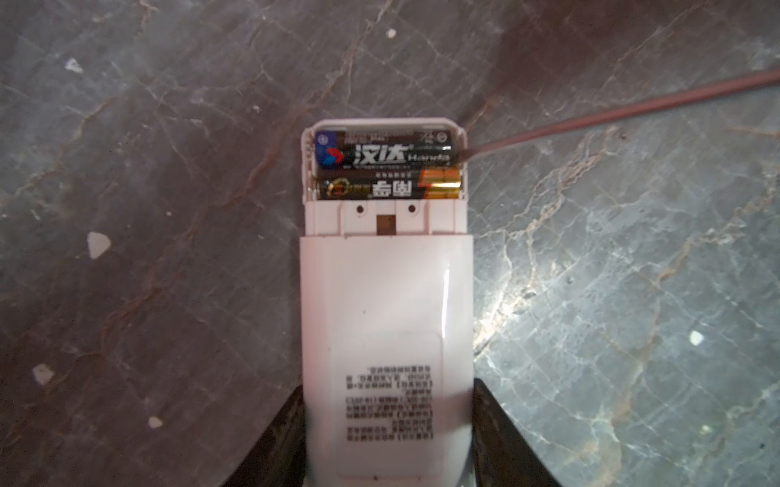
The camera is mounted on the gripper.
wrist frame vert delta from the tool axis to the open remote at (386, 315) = 3.3cm up
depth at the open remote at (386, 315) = 8.1cm
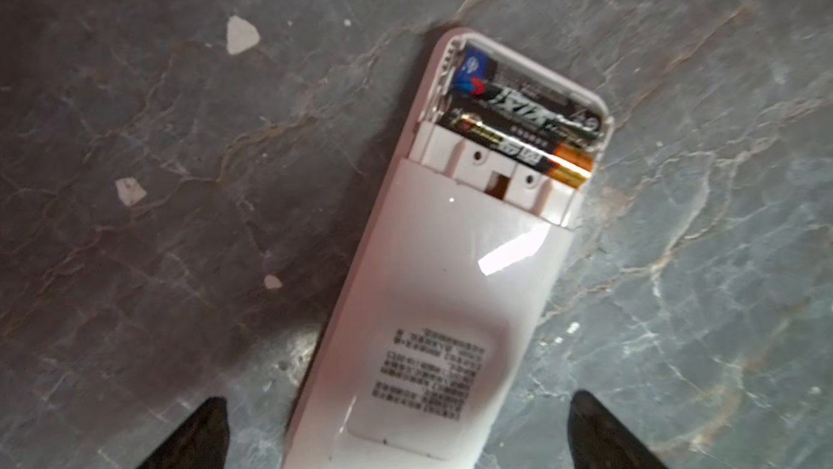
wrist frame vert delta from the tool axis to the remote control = 1.5cm up
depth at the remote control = 10.6cm
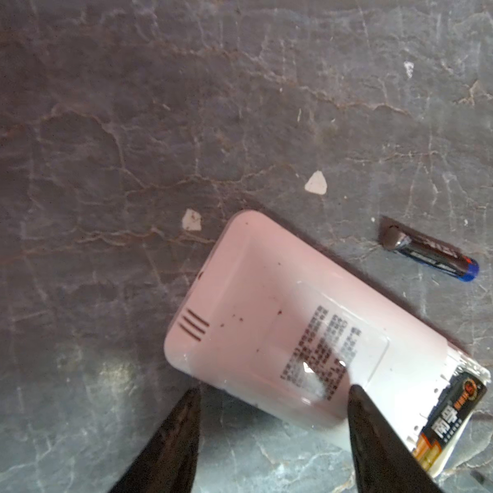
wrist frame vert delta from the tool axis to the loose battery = 3.5cm up
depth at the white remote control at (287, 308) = 9.1cm
